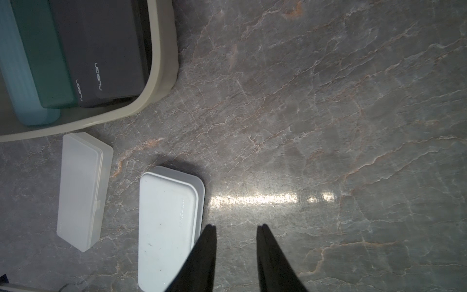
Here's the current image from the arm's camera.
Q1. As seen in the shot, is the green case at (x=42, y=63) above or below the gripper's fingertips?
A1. above

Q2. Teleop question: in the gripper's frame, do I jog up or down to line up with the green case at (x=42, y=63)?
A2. up

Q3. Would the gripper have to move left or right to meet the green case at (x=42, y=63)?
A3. left

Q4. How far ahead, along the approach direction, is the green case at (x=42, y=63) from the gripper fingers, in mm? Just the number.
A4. 175

